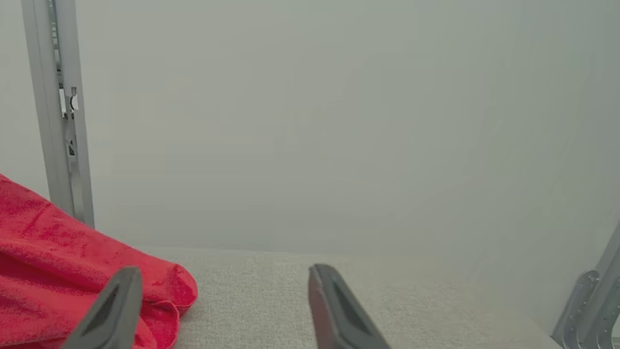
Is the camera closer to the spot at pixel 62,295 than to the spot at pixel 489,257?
Yes.

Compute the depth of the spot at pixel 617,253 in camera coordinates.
Approximately 875 mm.

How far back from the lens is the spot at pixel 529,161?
Approximately 790 mm.

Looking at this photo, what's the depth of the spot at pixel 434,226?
Approximately 801 mm.

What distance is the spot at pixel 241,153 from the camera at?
Approximately 693 mm.

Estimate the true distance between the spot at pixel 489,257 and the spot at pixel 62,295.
Approximately 783 mm.

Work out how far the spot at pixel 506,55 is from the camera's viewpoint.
Approximately 722 mm.

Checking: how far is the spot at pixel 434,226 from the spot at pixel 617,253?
Approximately 354 mm.

